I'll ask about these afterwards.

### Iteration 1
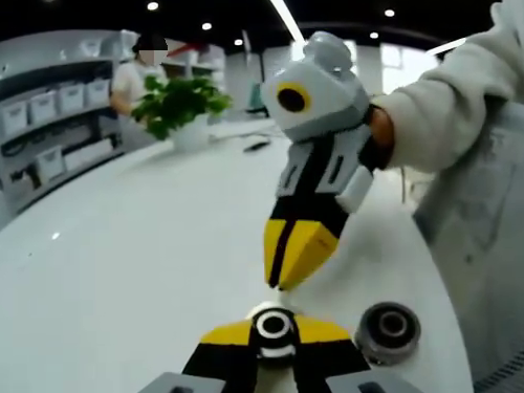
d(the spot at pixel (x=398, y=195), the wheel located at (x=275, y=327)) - 29.4 cm
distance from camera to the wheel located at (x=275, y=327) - 11.2 cm

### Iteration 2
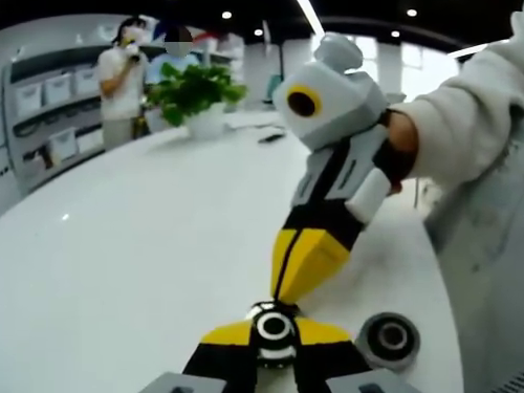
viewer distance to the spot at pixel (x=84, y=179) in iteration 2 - 52.9 cm
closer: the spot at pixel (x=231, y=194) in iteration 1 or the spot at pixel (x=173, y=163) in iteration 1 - the spot at pixel (x=231, y=194) in iteration 1

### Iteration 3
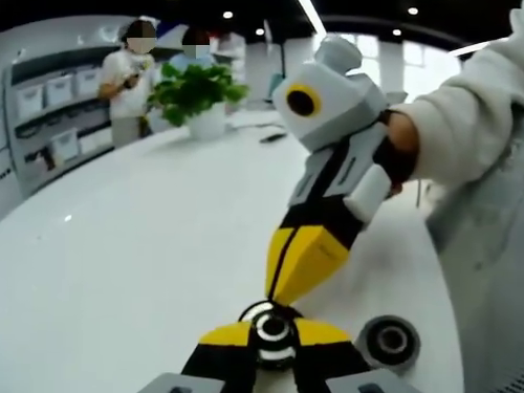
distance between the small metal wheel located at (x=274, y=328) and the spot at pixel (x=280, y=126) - 82.7 cm
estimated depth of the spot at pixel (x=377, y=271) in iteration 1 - 16.8 cm
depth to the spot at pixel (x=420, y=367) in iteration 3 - 8.2 cm
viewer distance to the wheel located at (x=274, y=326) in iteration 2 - 11.7 cm
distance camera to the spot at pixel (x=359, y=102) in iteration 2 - 13.2 cm
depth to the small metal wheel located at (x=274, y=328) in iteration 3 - 11.6 cm
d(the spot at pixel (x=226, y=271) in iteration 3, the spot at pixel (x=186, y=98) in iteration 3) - 66.3 cm
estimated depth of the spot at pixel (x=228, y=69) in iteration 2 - 73.0 cm
